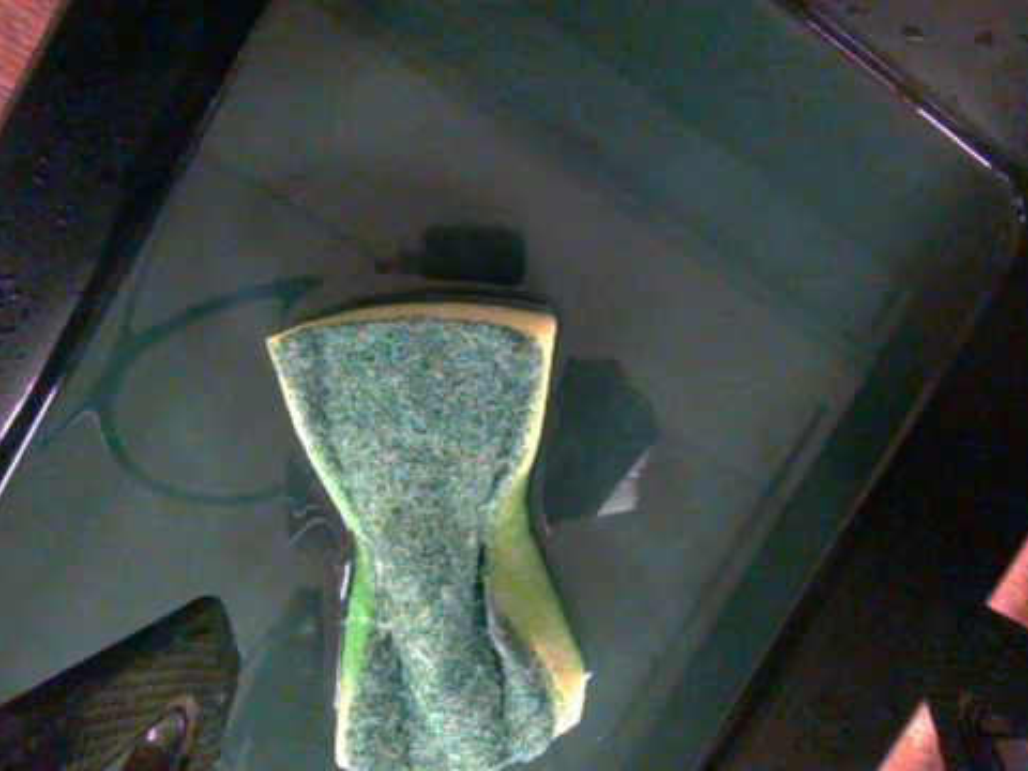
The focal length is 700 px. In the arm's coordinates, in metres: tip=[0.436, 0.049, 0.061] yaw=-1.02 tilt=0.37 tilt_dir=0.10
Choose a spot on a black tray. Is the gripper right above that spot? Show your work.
Black tray: pixel (1009, 258)
Where the gripper would land: (535, 514)
Offset right in the image ≈ 0.119 m
Offset up in the image ≈ 0.056 m
Image right, in the arm's axes = (cos(yaw), sin(yaw)) = (cos(-1.02), sin(-1.02)) = (0.523, -0.852)
Image up, in the arm's axes = (-sin(yaw), cos(yaw)) = (0.852, 0.523)
Move = offset right × image right + offset up × image up = 0.119 × (0.523, -0.852) + 0.056 × (0.852, 0.523) = (0.110, -0.072) m
Goal = tip + move = (0.436, 0.049) + (0.110, -0.072) = (0.546, -0.023) m
Distance to move = √(0.110² + (-0.072)²) = 0.131 m
Lined up (within 0.02 m)? 0.131 ≥ 0.02, so no
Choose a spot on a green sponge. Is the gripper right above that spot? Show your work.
Green sponge: pixel (431, 515)
Where the gripper would land: (535, 514)
Offset right in the image ≈ -0.021 m
Offset up in the image ≈ 0.006 m
Image right, in the arm's axes = (cos(yaw), sin(yaw)) = (cos(-1.02), sin(-1.02)) = (0.523, -0.852)
Image up, in the arm's axes = (-sin(yaw), cos(yaw)) = (0.852, 0.523)
Move = offset right × image right + offset up × image up = -0.021 × (0.523, -0.852) + 0.006 × (0.852, 0.523) = (-0.006, 0.021) m
Goal = tip + move = (0.436, 0.049) + (-0.006, 0.021) = (0.430, 0.070) m
Distance to move = √((-0.006)² + 0.021²) = 0.022 m
Lined up (within 0.02 m)? 0.022 ≥ 0.02, so no
